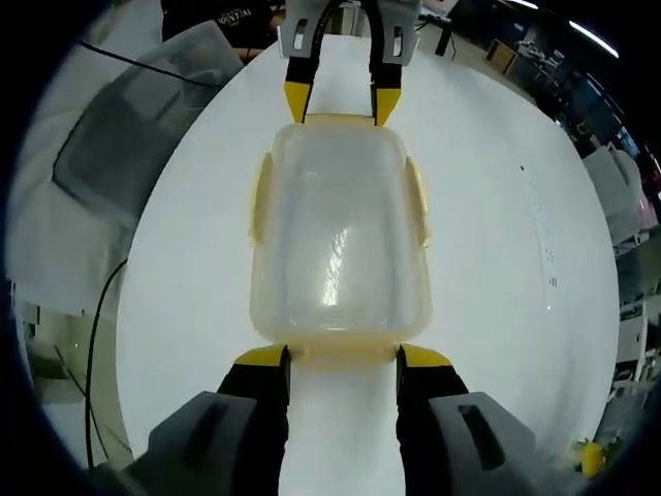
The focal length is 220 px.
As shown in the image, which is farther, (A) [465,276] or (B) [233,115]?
(B) [233,115]

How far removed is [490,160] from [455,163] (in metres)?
0.086

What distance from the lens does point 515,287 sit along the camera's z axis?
20.5 centimetres

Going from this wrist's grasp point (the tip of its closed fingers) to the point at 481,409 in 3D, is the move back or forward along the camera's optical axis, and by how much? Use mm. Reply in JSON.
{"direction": "back", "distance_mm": 83}

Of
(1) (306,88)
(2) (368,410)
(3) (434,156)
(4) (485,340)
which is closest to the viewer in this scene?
(1) (306,88)

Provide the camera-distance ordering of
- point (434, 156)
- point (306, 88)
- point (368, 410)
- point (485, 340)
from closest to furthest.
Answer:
1. point (306, 88)
2. point (368, 410)
3. point (485, 340)
4. point (434, 156)

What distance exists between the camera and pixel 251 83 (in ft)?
0.987

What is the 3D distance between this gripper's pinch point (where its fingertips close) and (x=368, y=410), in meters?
0.097

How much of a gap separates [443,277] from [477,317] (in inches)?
2.45

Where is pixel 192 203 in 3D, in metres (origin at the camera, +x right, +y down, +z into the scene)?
(-0.174, -0.058, 0.213)

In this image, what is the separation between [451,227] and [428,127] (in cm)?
17.2

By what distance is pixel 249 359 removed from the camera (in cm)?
8.7

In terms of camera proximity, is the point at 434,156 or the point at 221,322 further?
the point at 434,156

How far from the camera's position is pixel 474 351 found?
0.181 metres

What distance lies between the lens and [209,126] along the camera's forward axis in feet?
0.843

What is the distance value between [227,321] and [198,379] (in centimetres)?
7.4

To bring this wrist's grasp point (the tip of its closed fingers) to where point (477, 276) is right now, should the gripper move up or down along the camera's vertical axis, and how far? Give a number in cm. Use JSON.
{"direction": "up", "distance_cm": 2.8}

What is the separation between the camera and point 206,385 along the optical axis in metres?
0.154

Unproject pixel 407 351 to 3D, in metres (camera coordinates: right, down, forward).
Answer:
(0.034, 0.050, 0.098)

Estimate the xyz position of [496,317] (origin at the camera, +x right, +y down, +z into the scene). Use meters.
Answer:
(0.178, 0.075, 0.193)

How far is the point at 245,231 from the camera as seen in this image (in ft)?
0.676

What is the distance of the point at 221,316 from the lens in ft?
0.586

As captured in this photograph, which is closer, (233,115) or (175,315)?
(175,315)

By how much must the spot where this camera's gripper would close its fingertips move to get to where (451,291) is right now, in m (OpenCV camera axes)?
(0.104, -0.014, 0.072)

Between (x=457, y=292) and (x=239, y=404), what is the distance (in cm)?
21.3

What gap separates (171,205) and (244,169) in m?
0.106

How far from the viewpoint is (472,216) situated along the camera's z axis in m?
0.230
